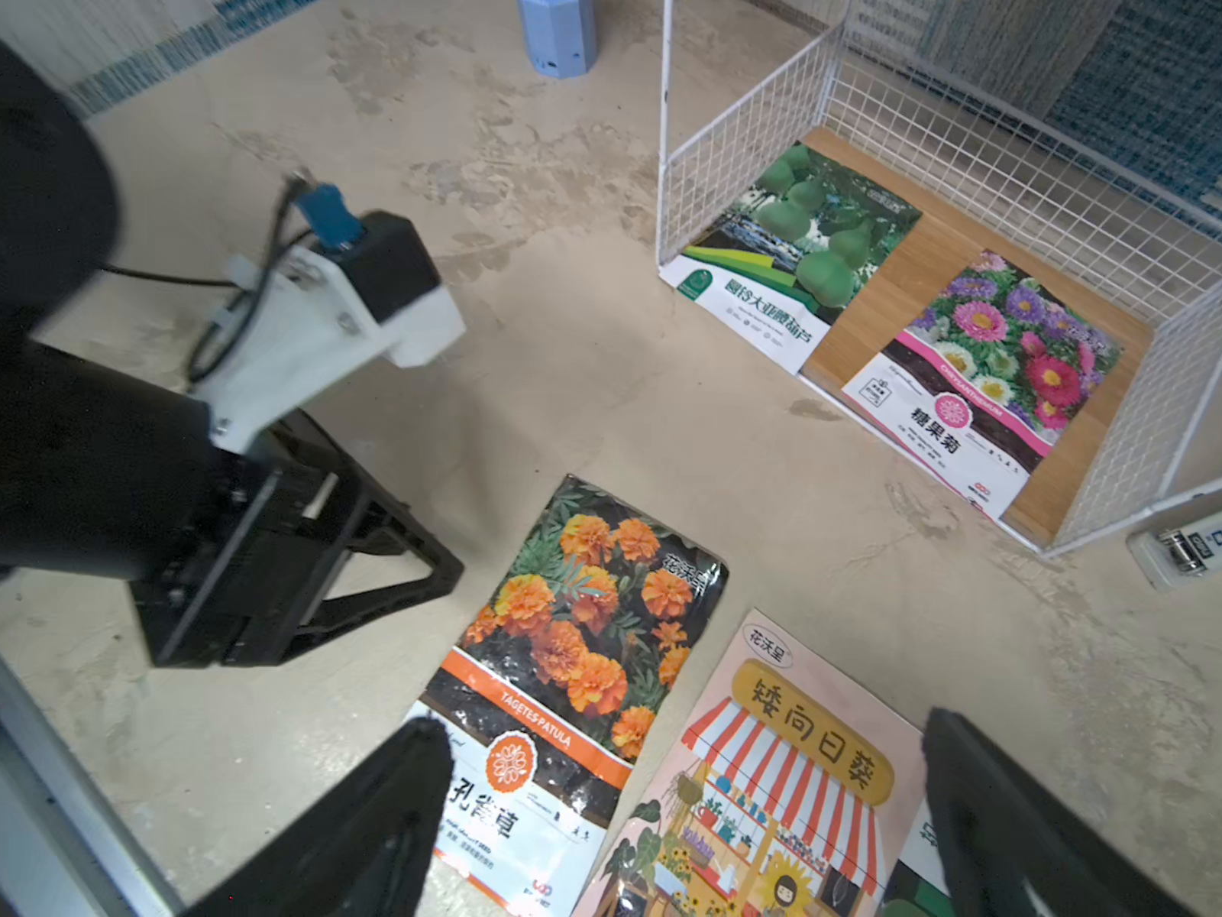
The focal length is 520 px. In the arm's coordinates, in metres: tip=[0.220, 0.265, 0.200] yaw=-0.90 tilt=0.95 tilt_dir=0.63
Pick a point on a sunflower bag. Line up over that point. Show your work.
Sunflower bag: pixel (785, 763)
Spot straight below the gripper: (660, 746)
Offset right in the image ≈ 0.063 m
Offset up in the image ≈ -0.006 m
Image right, in the arm's axes = (cos(yaw), sin(yaw)) = (cos(-0.90), sin(-0.90)) = (0.622, -0.783)
Image up, in the arm's axes = (-sin(yaw), cos(yaw)) = (0.783, 0.622)
Move = offset right × image right + offset up × image up = 0.063 × (0.622, -0.783) + (-0.006) × (0.783, 0.622) = (0.034, -0.053) m
Goal = tip + move = (0.220, 0.265) + (0.034, -0.053) = (0.254, 0.212) m
Distance to move = √(0.034² + (-0.053)²) = 0.063 m
Already lined up (within 0.02 m)? 0.063 ≥ 0.02, so no
